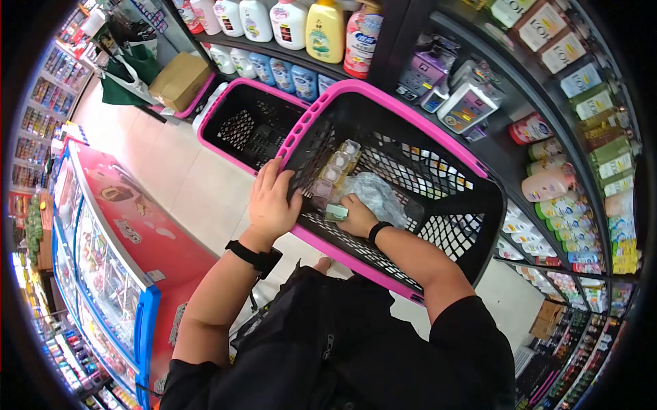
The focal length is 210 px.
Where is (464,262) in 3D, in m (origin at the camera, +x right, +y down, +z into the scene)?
(0.384, 0.174, 0.495)

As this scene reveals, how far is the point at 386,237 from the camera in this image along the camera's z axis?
0.466 metres

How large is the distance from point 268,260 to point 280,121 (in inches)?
34.37

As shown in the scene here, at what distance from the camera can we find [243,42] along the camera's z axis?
580mm

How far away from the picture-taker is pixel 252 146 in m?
1.250

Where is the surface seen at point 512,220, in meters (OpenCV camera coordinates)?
(0.861, 0.089, 0.708)

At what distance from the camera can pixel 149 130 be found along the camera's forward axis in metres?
1.189

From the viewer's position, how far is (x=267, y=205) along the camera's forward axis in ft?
1.199

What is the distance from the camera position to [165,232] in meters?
0.964

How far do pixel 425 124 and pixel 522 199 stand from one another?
0.493m

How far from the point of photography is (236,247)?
348 mm

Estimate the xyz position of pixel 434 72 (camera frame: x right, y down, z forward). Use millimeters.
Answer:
(239, -296, 372)

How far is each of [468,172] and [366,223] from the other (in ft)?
1.017

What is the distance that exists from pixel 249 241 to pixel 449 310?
0.353 metres

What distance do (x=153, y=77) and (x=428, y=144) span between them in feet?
4.376

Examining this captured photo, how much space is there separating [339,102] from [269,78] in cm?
52.3

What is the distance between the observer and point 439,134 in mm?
428

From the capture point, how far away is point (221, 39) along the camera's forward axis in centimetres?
59.6
